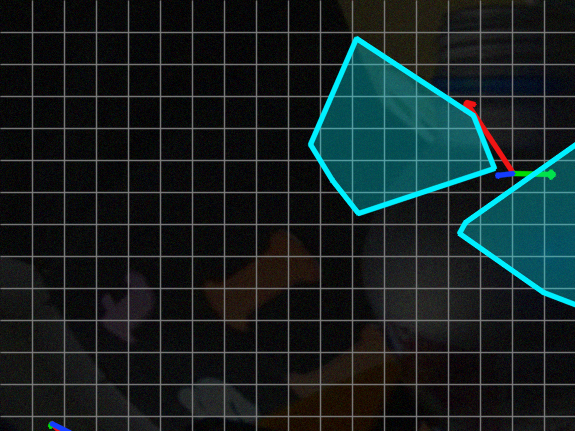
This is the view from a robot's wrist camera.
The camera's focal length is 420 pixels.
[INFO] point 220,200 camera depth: 723 millimeters
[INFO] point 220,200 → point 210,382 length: 355 millimeters
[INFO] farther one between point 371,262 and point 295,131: Point 295,131
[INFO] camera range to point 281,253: 687 millimeters
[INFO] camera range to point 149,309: 757 millimeters
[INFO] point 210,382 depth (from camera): 710 millimeters
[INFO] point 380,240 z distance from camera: 86 millimeters
